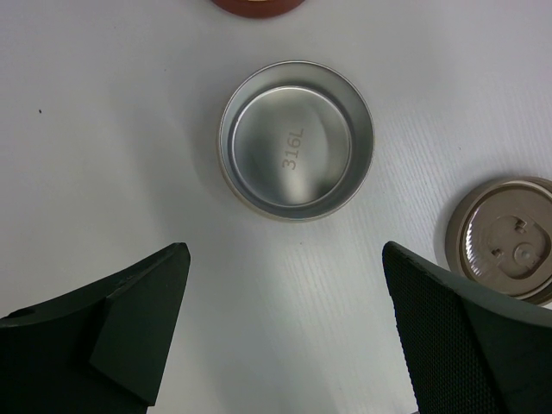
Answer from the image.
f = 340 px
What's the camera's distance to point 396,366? 30.6 cm
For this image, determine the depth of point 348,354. 30.3 cm
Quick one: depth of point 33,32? 26.5 cm
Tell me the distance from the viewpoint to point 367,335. 30.2 cm
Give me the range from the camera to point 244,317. 29.5 cm
